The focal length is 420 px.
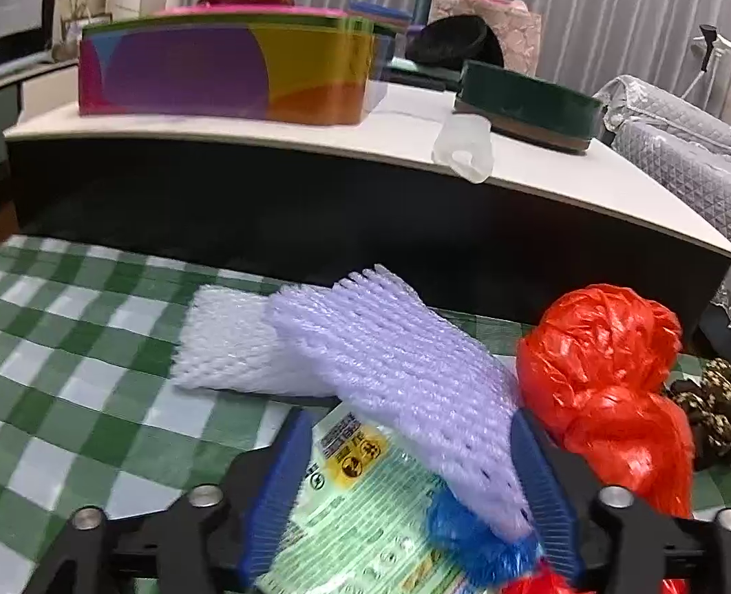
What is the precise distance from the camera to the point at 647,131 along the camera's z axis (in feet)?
3.70

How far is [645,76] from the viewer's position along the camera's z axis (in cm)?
159.3

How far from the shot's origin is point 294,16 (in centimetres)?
21.7

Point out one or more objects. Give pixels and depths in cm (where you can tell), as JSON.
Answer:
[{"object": "green checked tablecloth", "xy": [34, 382]}, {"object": "crumpled blue scrap", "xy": [468, 540], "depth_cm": 13.1}, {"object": "dark green round tin", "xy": [523, 107], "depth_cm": 31.8}, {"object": "purple foam net", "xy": [406, 368]}, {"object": "green printed wrapper", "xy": [372, 554], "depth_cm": 13.7}, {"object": "white foam net", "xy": [227, 347]}]

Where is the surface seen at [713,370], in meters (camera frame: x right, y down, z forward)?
(0.230, 0.049, 0.209)

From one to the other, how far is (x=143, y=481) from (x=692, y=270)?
34.9cm

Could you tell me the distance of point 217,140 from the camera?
0.752 feet

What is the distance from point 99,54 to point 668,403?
404 mm

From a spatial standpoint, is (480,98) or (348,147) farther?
(480,98)

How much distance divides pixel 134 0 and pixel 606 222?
1905 millimetres

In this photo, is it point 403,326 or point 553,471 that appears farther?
point 403,326

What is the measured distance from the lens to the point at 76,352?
206 millimetres

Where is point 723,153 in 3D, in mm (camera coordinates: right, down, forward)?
(1506, -641, 1250)

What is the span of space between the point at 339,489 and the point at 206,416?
0.07 m

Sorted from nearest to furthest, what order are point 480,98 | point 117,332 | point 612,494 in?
point 612,494 < point 117,332 < point 480,98

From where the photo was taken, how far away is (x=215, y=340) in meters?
0.21

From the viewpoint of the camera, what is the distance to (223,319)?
0.21 meters

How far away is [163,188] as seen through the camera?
0.822 feet
